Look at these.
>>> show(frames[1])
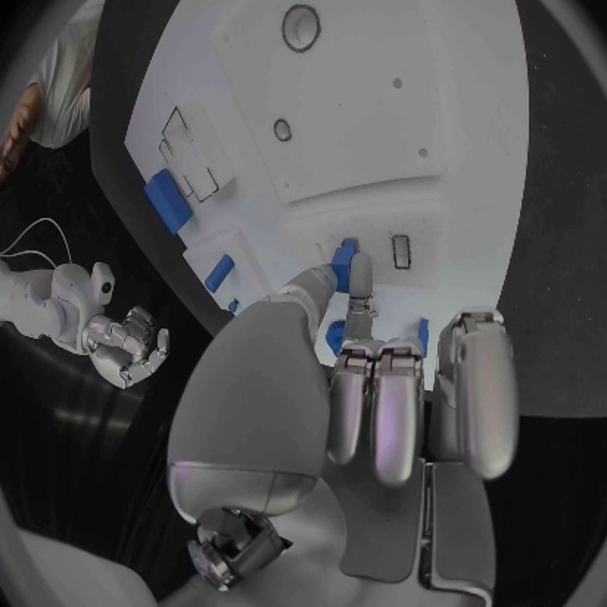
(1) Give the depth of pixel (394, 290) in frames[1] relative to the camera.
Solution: Its depth is about 15.6 centimetres.
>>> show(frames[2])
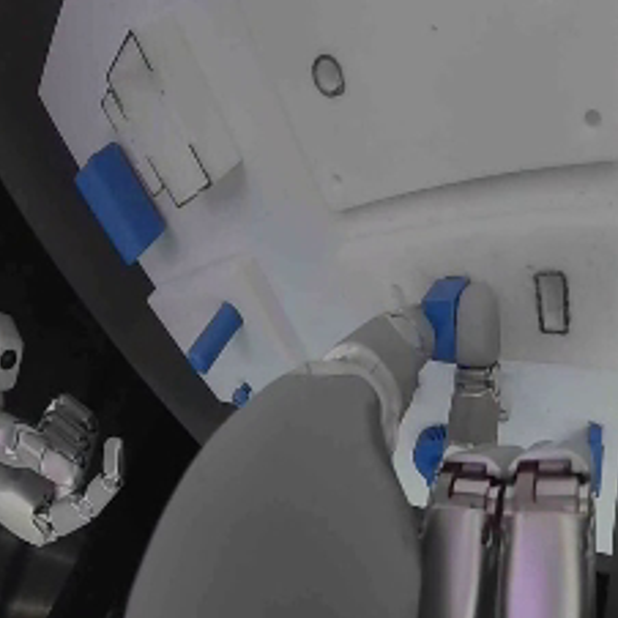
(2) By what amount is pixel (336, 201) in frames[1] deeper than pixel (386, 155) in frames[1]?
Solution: Just about 4.1 centimetres.
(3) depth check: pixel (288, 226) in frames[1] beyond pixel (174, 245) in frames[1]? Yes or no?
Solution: No
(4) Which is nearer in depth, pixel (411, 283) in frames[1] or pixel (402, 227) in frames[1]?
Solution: pixel (402, 227) in frames[1]
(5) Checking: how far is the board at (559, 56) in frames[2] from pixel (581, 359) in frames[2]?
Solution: About 8.9 centimetres, straight-line.
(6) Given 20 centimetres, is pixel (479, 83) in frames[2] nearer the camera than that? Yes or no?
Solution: Yes
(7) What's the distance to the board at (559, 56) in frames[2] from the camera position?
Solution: About 7.5 centimetres.
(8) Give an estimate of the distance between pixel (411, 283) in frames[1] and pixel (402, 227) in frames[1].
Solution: I'd say 3.9 centimetres.
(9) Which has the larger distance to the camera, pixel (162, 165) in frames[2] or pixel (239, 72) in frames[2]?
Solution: Pixel (162, 165) in frames[2], by depth.
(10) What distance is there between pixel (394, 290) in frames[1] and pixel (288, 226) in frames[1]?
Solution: 9.9 centimetres
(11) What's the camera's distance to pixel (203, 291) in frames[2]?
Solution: Estimated at 24.4 centimetres.
